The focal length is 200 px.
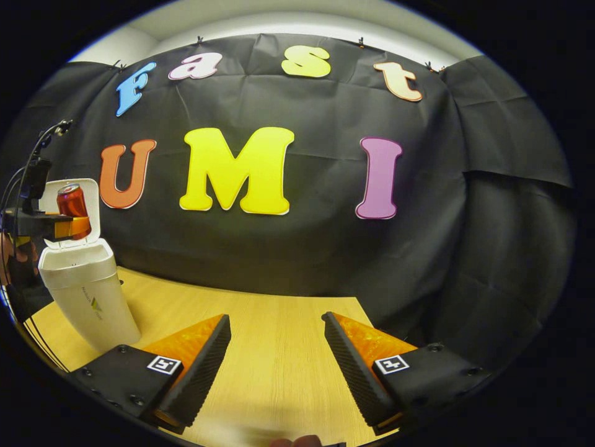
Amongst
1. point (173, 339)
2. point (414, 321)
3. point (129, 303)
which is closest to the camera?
point (173, 339)

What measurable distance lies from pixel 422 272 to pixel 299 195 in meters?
0.630

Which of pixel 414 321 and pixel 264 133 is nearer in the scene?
pixel 264 133

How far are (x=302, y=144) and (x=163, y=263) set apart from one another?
2.308 feet

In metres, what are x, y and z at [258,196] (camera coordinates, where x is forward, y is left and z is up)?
(0.586, 0.118, 0.093)

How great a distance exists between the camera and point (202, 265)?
2.108ft

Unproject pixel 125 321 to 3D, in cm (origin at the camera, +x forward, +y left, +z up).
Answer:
(28.9, 42.4, -27.9)

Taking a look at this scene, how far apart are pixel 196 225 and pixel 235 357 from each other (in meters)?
0.477

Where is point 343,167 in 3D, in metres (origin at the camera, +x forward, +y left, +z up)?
(0.587, -0.147, 0.199)

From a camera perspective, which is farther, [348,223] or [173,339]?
[348,223]

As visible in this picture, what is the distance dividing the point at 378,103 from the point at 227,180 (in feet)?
2.123

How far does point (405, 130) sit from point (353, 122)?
214mm

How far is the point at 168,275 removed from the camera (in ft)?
2.159

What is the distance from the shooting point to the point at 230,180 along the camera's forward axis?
572mm

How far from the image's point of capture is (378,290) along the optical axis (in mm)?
711

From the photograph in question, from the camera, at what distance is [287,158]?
573 millimetres

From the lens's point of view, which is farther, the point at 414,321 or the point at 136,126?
the point at 414,321

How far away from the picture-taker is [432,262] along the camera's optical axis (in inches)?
27.07

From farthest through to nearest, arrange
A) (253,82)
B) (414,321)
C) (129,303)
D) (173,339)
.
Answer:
(414,321)
(253,82)
(129,303)
(173,339)

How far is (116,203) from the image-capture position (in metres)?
0.541

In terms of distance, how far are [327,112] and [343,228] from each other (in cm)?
44.6

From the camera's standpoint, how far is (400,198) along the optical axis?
0.623 metres

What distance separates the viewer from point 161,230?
1.917ft
